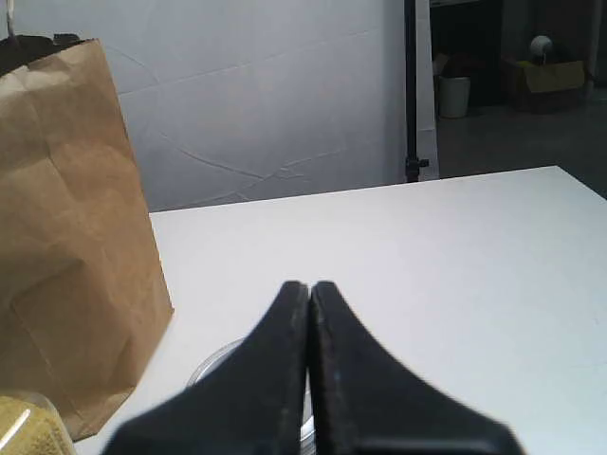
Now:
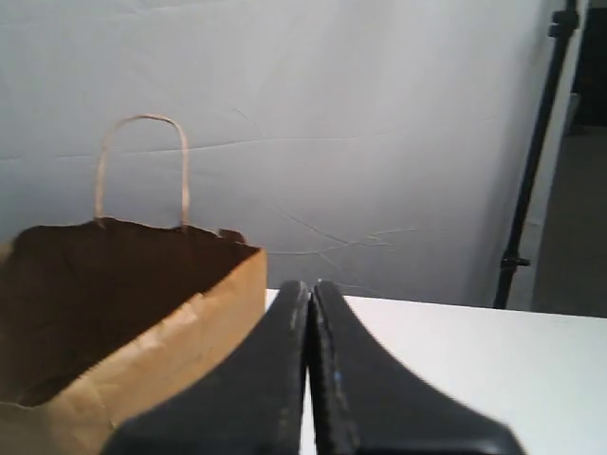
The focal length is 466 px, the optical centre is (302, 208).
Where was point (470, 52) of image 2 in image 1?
out of view
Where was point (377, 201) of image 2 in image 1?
[283, 129]
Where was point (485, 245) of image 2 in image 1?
[388, 158]
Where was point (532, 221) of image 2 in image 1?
[424, 128]
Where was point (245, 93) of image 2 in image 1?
[134, 34]
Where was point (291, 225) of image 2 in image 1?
[204, 168]
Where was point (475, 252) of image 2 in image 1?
[381, 167]
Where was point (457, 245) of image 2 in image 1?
[364, 162]
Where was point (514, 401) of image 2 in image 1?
[413, 234]
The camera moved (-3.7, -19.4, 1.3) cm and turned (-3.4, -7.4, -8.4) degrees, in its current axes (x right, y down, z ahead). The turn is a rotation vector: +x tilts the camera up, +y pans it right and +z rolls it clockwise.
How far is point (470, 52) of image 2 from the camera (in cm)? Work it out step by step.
In image 1: out of view, so can't triangulate
Depth by eye ≈ 76.1 cm
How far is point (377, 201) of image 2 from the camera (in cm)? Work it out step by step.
In image 1: (283, 129)
Lens distortion: small
Without the rotation = (283, 129) rotated by (3.4, 7.4, 8.4) degrees = (357, 102)
Disparity in y = 102 − 201 = -99 px
Pixels from centre = 102 − 208 = -106 px
Depth = (focal length × move down − pixels from centre × move ahead) ÷ disparity = (466 × (-19.4) − (-106) × 1.3) ÷ (-99) = (-9040.4 − (-137.8)) ÷ (-99) = -8902.6 ÷ (-99) = 89.9 cm
